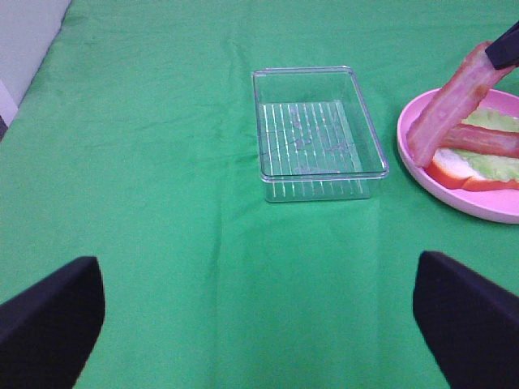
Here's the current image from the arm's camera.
> how much distance between gripper fingers and the plate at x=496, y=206
Use cm.
40.7
